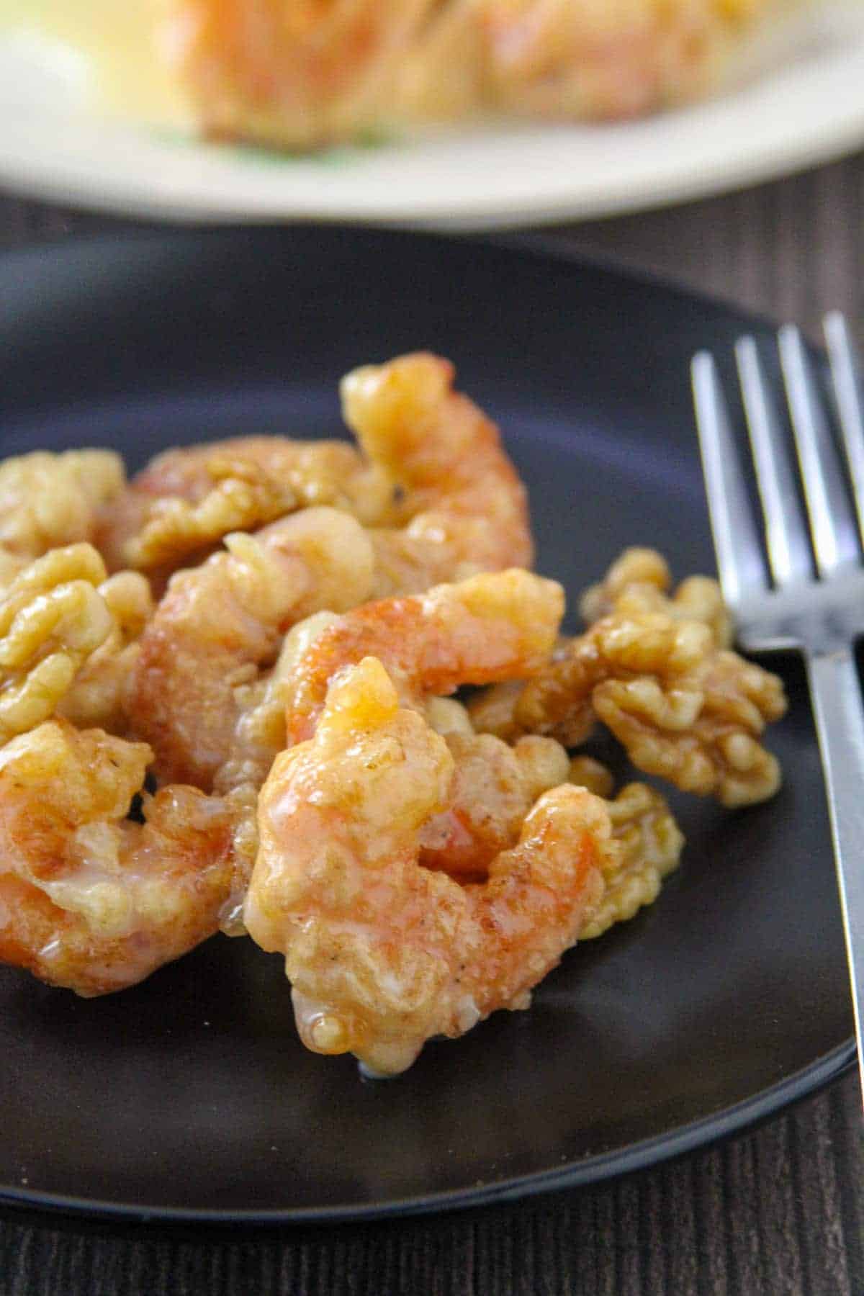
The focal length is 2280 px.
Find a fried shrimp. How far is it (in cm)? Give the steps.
Location: (397, 907)
Edge pixels: (307, 744), (494, 1009)
Apparent span = √((494 − 307)² + (1009 − 744)²) = 324 px
Physical span ≈ 4.1 cm
Depth = focal length × physical span ÷ apparent span = 2280 × 4.1 ÷ 324 = 28.9 cm
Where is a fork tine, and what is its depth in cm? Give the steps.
Location: (724, 489)
Edge pixels: (701, 351), (745, 595)
Apparent span = √((745 − 701)² + (595 − 351)²) = 248 px
Physical span ≈ 4.1 cm
Depth = focal length × physical span ÷ apparent span = 2280 × 4.1 ÷ 248 = 37.7 cm
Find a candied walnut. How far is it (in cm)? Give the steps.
Location: (657, 705)
Edge pixels: (473, 705), (763, 729)
Apparent span = √((763 − 473)² + (729 − 705)²) = 291 px
Physical span ≈ 4.2 cm
Depth = focal length × physical span ÷ apparent span = 2280 × 4.2 ÷ 291 = 32.9 cm
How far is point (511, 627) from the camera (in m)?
0.315
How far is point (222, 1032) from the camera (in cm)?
29.8
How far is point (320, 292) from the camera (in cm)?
41.3
